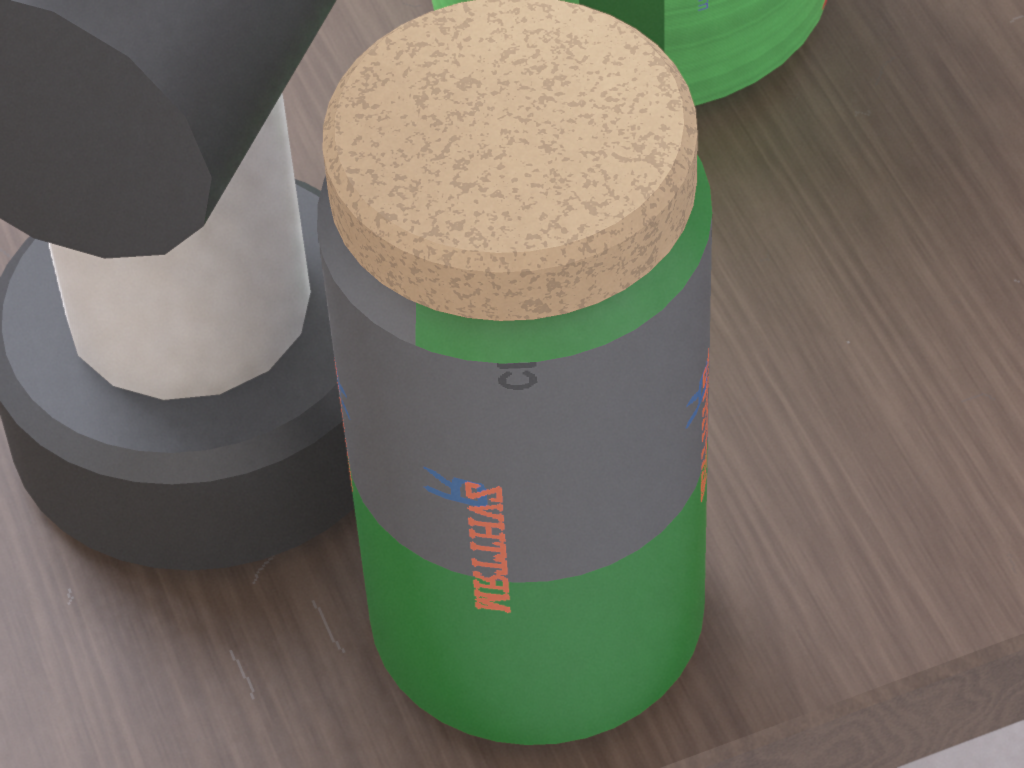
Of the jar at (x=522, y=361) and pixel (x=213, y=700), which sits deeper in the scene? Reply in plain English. Between the jar at (x=522, y=361) and pixel (x=213, y=700), the more distant from the lens is pixel (x=213, y=700).
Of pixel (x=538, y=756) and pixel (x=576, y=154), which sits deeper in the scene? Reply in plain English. Between pixel (x=538, y=756) and pixel (x=576, y=154), the more distant from the lens is pixel (x=538, y=756).
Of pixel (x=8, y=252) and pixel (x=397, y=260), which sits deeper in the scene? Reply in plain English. Between pixel (x=8, y=252) and pixel (x=397, y=260), the more distant from the lens is pixel (x=8, y=252).
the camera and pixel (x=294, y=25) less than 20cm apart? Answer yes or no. No.
